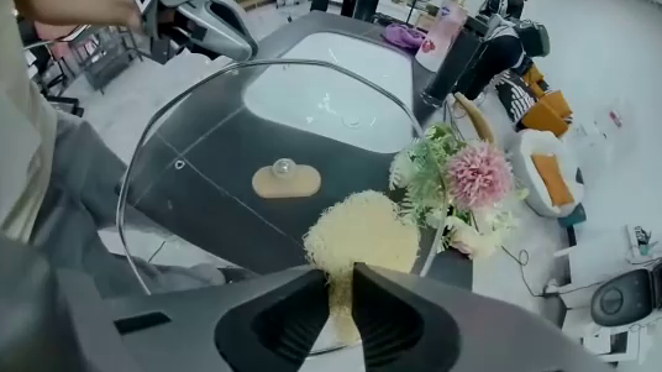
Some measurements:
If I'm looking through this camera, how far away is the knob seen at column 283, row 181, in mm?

Approximately 201mm.

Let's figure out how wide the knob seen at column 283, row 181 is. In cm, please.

Approximately 4.5cm.

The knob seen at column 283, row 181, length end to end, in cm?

Approximately 7.8cm.

